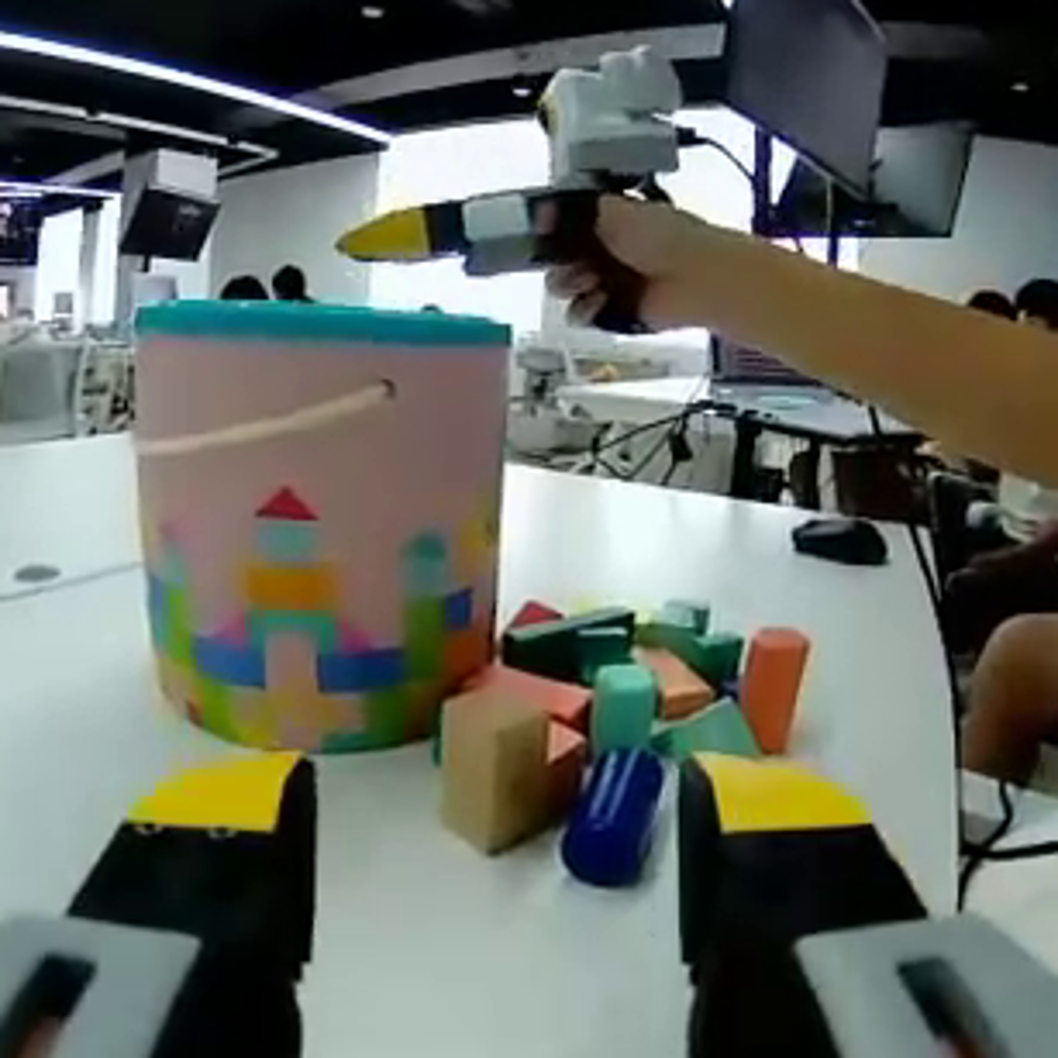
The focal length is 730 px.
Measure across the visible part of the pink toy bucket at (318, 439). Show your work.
Real size ~ 16.9 cm
Opposite edges: (144, 522), (499, 532)
Apparent size = sqrt((499 - 144)**2 + (532 - 522)**2) = 355 px
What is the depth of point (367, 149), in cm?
588.9
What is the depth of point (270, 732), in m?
0.309
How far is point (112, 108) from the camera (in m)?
4.892
